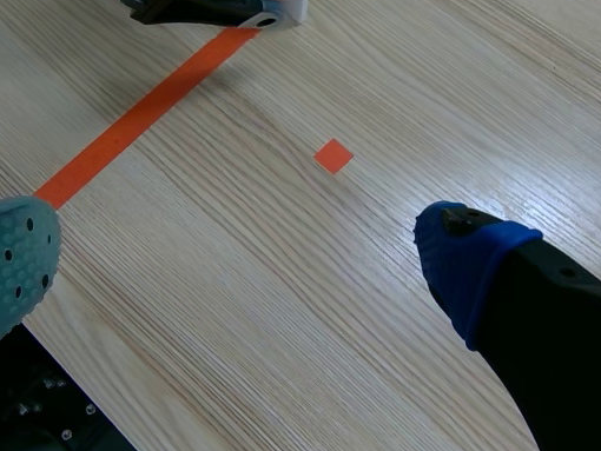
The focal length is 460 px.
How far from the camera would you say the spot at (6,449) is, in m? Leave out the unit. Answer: 0.426
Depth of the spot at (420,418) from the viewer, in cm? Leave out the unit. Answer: 27.0
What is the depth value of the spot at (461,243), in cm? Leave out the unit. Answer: 9.9
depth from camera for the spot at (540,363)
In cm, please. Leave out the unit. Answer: 8.2
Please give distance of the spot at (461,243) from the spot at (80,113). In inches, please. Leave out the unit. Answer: 11.7
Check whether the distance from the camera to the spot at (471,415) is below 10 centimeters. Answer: no
